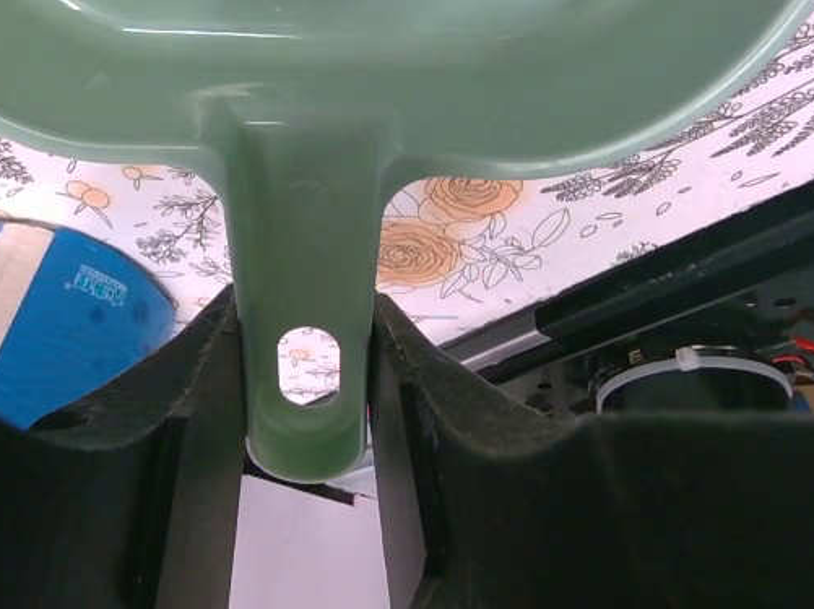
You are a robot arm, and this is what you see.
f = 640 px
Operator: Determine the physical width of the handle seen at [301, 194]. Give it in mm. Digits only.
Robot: 25
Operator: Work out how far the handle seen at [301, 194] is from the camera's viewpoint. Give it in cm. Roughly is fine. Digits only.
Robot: 11
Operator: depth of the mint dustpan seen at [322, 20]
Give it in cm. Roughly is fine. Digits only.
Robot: 12
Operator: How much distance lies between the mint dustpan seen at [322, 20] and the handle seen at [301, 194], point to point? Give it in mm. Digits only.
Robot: 37
